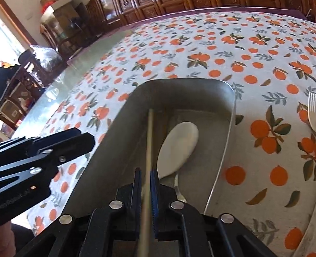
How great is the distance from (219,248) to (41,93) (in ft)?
4.49

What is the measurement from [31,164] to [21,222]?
0.921 ft

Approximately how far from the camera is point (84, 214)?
14.3 centimetres

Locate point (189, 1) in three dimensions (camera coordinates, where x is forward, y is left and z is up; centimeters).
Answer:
(93.9, -26.5, 97.6)

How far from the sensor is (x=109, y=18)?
1400 mm

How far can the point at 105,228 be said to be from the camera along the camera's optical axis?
0.192 feet

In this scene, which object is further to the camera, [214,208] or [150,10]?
[150,10]

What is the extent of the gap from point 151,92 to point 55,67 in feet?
5.83

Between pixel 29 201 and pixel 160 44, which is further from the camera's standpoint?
pixel 160 44

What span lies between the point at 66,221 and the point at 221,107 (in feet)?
0.59

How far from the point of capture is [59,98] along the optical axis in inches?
18.44

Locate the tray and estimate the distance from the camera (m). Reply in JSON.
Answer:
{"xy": [232, 96], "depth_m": 0.142}

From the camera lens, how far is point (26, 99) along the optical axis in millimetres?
1099

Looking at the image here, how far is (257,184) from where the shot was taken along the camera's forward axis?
0.13m

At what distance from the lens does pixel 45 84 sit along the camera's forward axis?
1224 mm

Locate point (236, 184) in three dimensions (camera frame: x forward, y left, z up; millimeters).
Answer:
(139, -78, -53)

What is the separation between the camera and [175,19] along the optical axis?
521mm

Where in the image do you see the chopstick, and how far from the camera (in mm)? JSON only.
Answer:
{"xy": [149, 138], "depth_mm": 197}

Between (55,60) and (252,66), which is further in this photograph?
(55,60)
